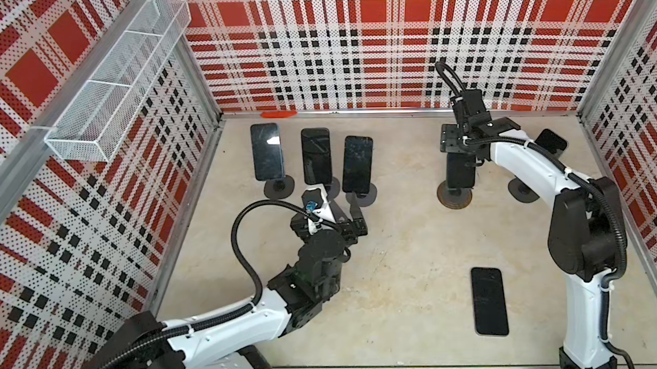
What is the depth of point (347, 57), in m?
1.13
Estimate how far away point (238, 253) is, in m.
0.65
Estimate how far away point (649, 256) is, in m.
0.98
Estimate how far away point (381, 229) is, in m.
0.97
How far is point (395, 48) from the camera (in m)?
1.11
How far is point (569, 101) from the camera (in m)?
1.24
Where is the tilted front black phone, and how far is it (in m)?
(490, 311), 0.843 m
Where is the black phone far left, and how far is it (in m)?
(262, 133), 0.994 m
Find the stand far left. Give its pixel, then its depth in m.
(280, 189), 1.041 m
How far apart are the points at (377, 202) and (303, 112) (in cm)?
44.2
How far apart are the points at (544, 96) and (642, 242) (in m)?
0.50
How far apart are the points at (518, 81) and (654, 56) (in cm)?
35.0
